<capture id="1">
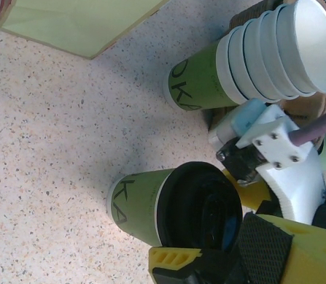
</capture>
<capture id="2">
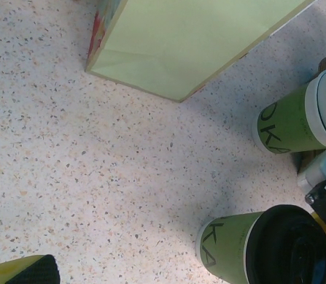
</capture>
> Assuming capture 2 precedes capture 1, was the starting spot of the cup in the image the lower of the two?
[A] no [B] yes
B
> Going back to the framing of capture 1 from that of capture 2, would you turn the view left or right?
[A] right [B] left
A
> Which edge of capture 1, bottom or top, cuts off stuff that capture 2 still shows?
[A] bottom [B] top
B
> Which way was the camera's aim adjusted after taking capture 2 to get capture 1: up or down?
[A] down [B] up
A
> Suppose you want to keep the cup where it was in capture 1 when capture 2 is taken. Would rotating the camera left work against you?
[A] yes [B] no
A
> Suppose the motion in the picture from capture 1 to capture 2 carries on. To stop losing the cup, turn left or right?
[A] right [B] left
A
